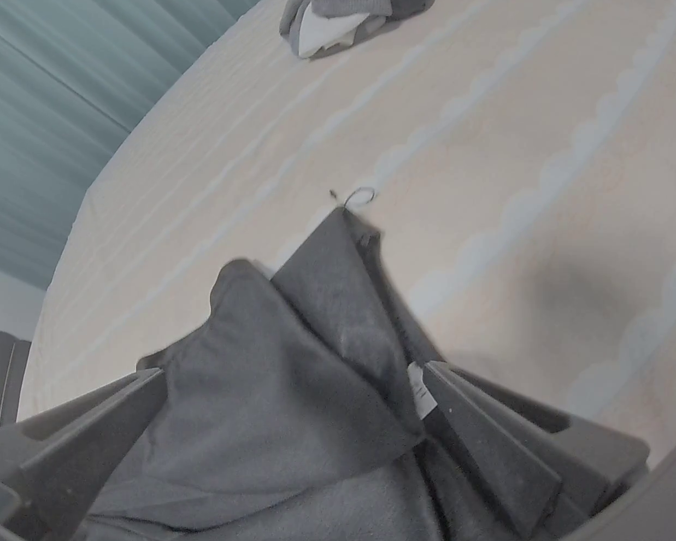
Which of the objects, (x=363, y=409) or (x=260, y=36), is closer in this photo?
(x=363, y=409)

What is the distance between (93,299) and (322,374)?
446mm

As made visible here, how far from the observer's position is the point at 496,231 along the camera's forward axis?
129mm

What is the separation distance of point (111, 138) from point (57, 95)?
0.378 meters

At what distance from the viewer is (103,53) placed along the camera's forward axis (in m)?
0.777

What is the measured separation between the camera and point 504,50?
6.10 inches

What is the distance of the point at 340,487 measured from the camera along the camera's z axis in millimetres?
109

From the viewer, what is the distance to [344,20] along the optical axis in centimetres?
21.8

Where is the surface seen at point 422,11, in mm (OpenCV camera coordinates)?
(100, -259, 218)

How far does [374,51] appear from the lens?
0.228 meters

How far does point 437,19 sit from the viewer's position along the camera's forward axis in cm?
20.1

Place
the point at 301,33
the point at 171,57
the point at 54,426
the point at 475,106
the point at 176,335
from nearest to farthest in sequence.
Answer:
the point at 54,426 < the point at 475,106 < the point at 176,335 < the point at 301,33 < the point at 171,57

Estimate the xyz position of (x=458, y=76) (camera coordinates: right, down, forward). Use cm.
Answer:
(9.1, -13.3, 16.9)

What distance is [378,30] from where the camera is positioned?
241mm

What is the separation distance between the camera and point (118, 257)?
14.07 inches

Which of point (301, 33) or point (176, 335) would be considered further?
point (301, 33)

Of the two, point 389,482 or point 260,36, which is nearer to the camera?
point 389,482

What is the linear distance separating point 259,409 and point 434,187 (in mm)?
151

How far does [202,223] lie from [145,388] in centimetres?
22.0

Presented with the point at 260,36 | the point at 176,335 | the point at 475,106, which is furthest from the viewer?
the point at 260,36

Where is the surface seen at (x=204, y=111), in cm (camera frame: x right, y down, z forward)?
(-23.4, -28.3, 41.9)

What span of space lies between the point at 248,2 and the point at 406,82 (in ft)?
4.563

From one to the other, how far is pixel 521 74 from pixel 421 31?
4.73 inches
